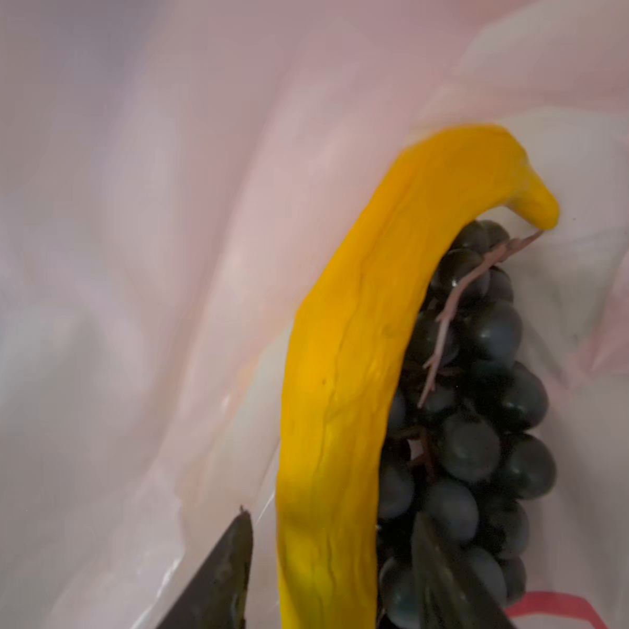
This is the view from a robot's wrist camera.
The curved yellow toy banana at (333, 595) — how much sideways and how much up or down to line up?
About 0.0 cm left and 0.2 cm down.
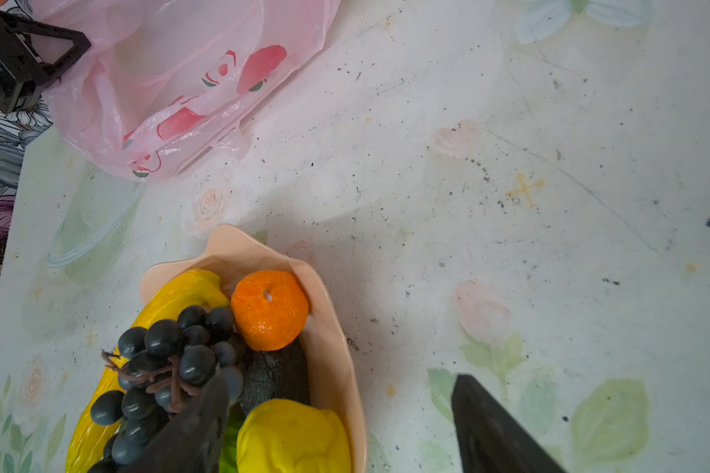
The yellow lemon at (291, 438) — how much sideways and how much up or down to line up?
About 2.8 cm left and 8.6 cm down.
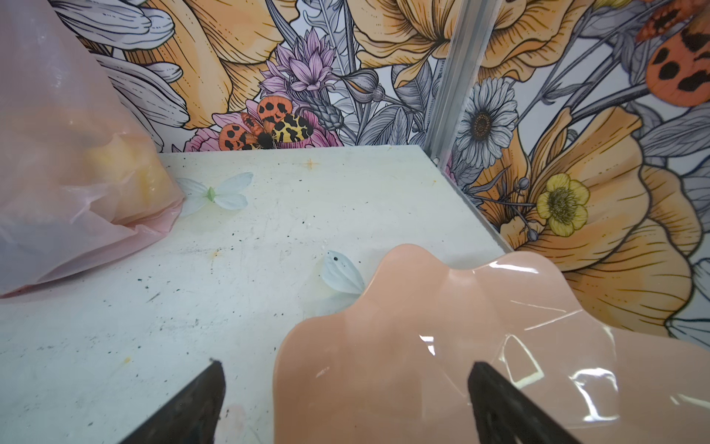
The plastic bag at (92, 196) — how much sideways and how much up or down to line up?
About 21.8 cm left and 1.9 cm up.
